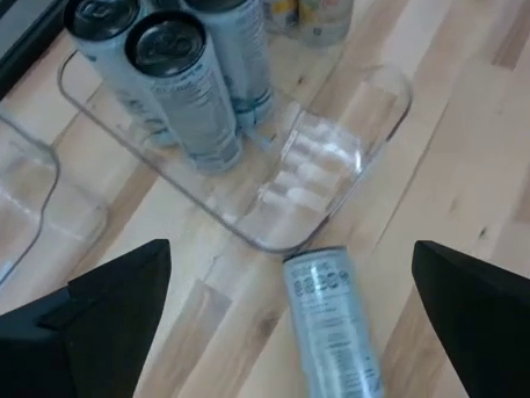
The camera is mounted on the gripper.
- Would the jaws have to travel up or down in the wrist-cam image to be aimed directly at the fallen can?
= down
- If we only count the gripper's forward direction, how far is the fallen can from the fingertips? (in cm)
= 13.7
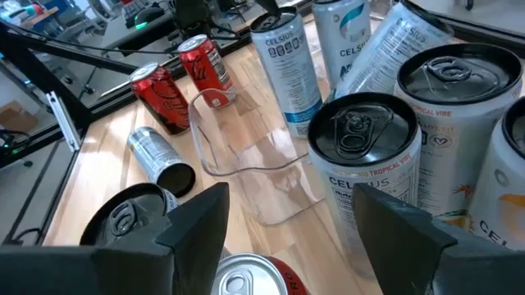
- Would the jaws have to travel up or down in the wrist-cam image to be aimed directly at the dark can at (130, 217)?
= down
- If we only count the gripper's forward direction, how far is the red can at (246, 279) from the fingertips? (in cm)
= 0.8
